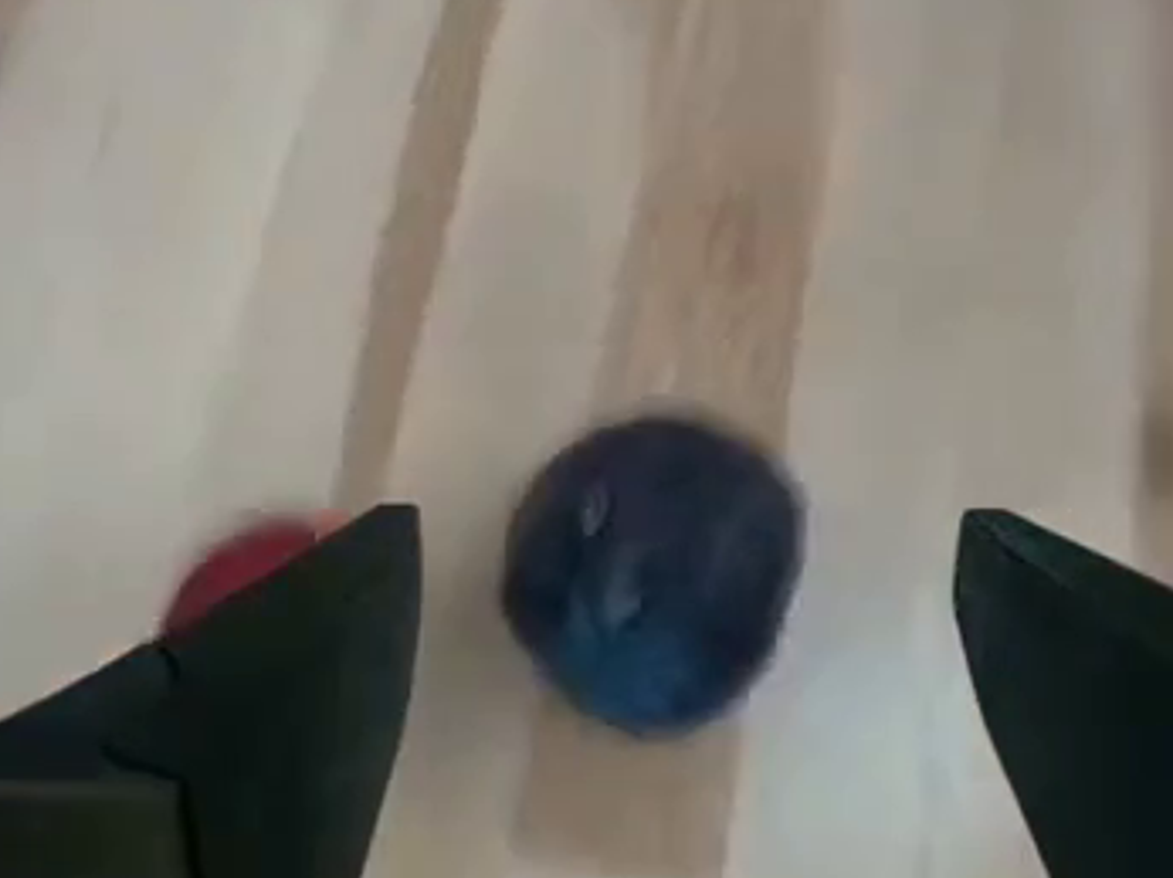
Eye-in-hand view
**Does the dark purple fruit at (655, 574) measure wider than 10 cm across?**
No.

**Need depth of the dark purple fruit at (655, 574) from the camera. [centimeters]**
Estimated at 20 cm.

